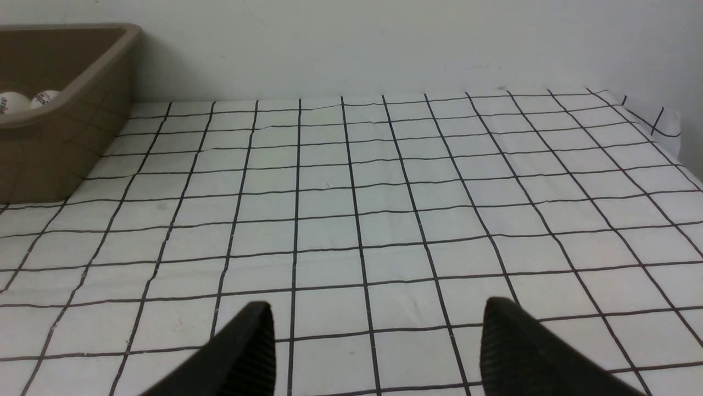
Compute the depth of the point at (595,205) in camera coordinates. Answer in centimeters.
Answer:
41.5 cm.
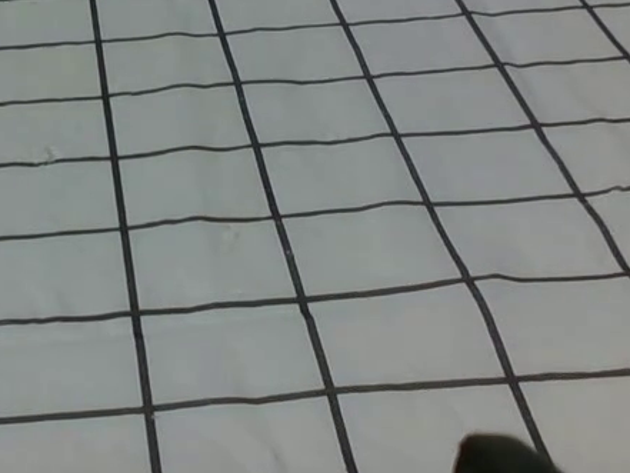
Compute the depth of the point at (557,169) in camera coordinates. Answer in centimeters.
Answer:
44.6 cm.
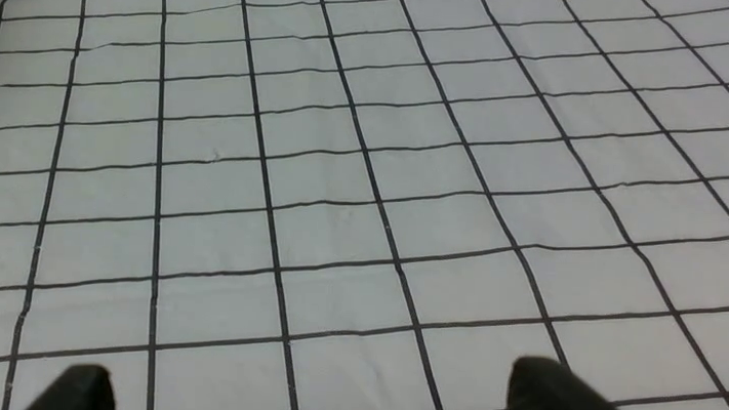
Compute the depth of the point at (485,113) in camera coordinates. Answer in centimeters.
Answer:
48.0 cm.
